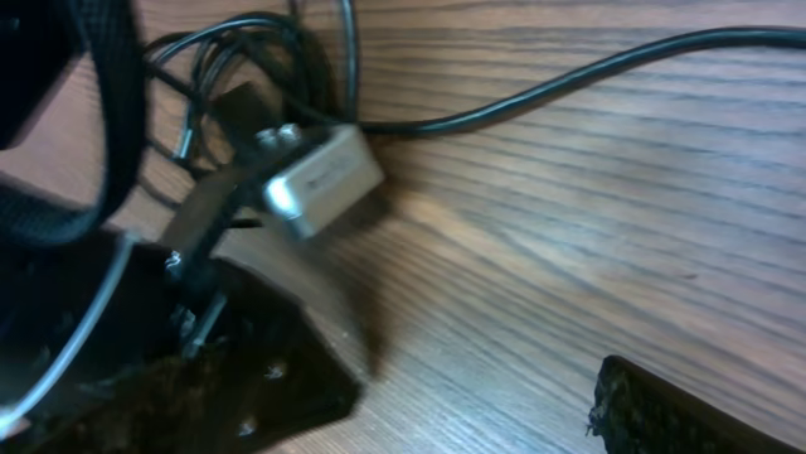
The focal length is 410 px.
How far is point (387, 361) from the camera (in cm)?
20.3
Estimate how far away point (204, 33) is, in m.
0.26
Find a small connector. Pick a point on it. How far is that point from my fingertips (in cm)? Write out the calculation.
Where the fingertips would meet: pixel (398, 375), depth ≈ 9.5 cm
Small connector: pixel (325, 182), depth ≈ 14.9 cm
Ahead = object depth − fingertip depth = 14.9 − 9.5 = 5.4 cm
Right of the fingertips ≈ -2.7 cm
Down from the fingertips ≈ -5.0 cm
Total distance = √(ahead² + right² + down²) = √(5.4² + (-2.7)² + (-5.0)²) = 7.8 cm
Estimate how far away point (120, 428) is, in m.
0.07
